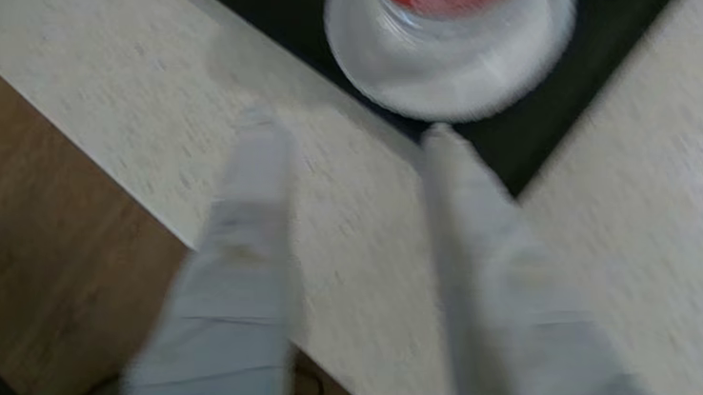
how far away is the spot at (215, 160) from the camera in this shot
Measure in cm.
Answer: 28.1 centimeters.
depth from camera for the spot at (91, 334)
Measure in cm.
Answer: 126.3 centimeters.
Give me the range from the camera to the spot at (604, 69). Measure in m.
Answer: 0.246 meters.
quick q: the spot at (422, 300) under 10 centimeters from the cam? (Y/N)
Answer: N.
